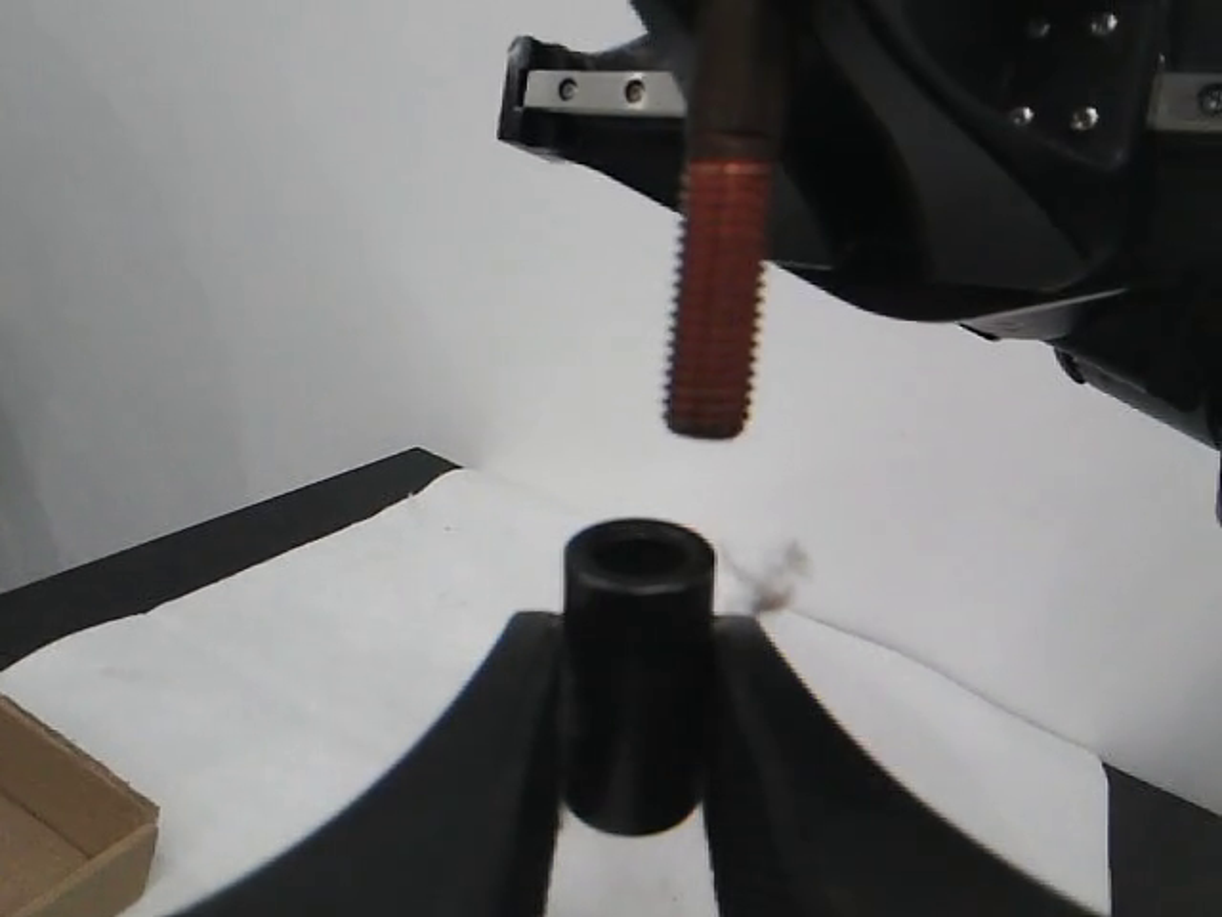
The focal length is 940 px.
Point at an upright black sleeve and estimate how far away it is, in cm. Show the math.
Position in the image: (640, 660)
Edges: (638, 518), (638, 835)
Size in the image = 835 - 518 = 317 px
Real size ≈ 3.6 cm
Depth = focal length × real size / size in the image = 940 × 3.6 / 317 = 10.7 cm
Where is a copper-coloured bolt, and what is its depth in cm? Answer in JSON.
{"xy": [716, 289], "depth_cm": 8.8}
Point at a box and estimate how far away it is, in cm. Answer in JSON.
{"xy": [60, 830], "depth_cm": 42.9}
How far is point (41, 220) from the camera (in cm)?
110.3
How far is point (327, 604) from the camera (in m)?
0.650
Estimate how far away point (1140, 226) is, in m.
0.136
